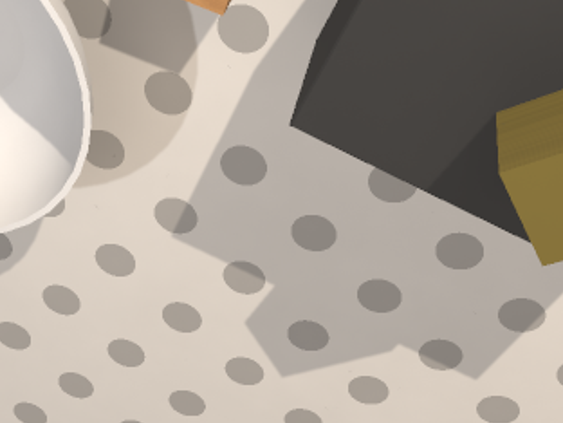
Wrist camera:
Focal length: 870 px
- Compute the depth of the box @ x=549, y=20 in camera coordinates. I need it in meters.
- About 0.269 m from the camera.
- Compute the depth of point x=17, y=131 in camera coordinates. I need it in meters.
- About 0.405 m from the camera.
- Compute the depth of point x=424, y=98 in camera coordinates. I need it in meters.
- About 0.292 m from the camera.
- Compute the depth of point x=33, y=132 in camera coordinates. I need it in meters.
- About 0.401 m from the camera.
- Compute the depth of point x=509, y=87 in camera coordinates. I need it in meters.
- About 0.285 m from the camera.
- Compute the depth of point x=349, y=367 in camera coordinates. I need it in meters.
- About 0.475 m from the camera.
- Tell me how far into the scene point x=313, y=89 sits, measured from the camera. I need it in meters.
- It's 0.297 m away.
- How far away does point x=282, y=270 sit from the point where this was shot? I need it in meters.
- Its depth is about 0.442 m.
